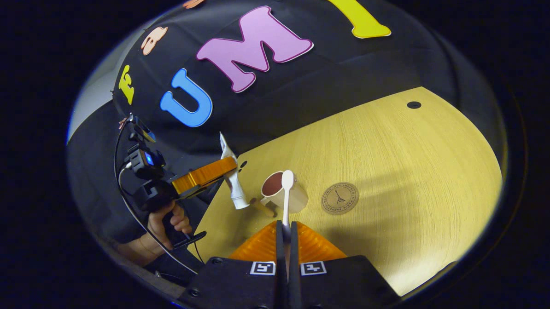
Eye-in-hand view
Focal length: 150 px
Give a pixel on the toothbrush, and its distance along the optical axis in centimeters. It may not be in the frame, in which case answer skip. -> [287, 196], 15.6 cm
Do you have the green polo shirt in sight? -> No.
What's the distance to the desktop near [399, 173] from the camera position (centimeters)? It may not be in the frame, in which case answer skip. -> The depth of the desktop near [399, 173] is 22.6 cm.
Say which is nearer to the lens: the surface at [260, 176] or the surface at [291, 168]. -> Weighing the surface at [260, 176] against the surface at [291, 168] for camera distance, the nearer is the surface at [291, 168].
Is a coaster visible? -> Yes.
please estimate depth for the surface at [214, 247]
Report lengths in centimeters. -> The surface at [214, 247] appears at a camera distance of 40.3 cm.
